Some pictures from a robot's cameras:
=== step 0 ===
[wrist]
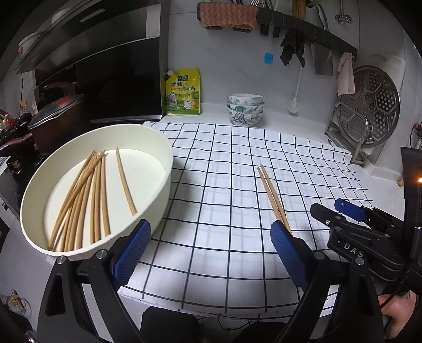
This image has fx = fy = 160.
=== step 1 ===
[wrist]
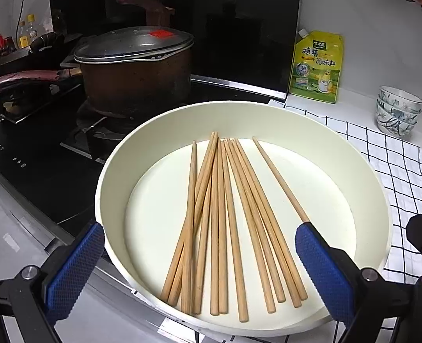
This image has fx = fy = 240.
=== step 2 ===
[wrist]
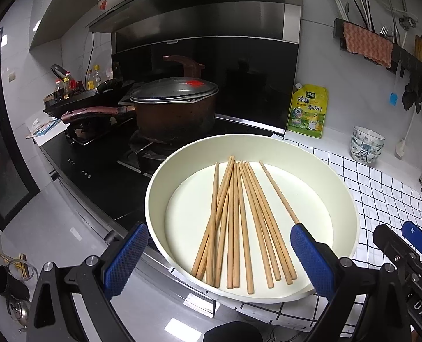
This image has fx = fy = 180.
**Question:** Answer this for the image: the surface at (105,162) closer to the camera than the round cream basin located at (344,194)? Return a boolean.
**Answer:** False

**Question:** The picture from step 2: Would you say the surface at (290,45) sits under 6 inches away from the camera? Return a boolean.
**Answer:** False

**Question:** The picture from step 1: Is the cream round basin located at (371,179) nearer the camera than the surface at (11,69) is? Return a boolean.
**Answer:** True

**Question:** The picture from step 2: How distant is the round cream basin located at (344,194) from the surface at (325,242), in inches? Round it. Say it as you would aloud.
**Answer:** Three inches

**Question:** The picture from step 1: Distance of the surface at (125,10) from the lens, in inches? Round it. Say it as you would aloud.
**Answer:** Twenty-one inches

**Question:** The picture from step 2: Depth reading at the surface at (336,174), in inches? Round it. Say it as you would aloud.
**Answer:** Nine inches

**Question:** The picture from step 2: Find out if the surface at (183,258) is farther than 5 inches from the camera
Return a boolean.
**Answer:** True

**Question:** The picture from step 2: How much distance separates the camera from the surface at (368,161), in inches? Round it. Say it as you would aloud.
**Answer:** Fifteen inches

